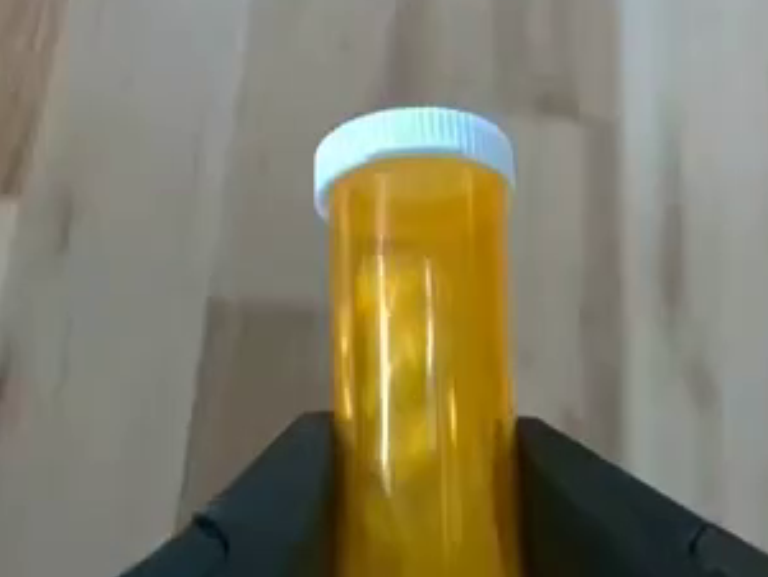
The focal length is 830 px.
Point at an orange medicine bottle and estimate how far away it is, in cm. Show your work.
Position in the image: (414, 164)
Endpoints: (335, 382), (509, 377)
Apparent size = √((509 - 335)² + (382 - 377)²) = 174 px
True size ≈ 2.1 cm
Depth = focal length × true size / apparent size = 830 × 2.1 / 174 = 10.0 cm
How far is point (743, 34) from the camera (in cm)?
19.7
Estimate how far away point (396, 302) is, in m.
0.100
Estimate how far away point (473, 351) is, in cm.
9.8
